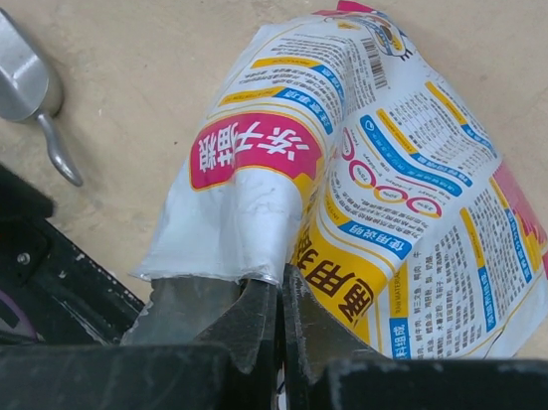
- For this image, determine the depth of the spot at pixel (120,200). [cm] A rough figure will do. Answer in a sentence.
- The distance from the camera to the spot at pixel (120,200) is 49cm.
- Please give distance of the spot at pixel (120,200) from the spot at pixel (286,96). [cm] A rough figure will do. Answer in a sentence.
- The vector from the spot at pixel (120,200) to the spot at pixel (286,96) has a length of 36cm.
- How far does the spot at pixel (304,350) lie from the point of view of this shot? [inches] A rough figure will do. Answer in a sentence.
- From the lens, the spot at pixel (304,350) is about 3in away.
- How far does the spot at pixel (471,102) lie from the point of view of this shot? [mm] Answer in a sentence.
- The spot at pixel (471,102) has a depth from the camera of 401mm.
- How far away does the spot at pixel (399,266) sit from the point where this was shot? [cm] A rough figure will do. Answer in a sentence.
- Looking through the camera, the spot at pixel (399,266) is about 18cm away.
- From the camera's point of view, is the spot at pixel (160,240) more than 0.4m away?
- No
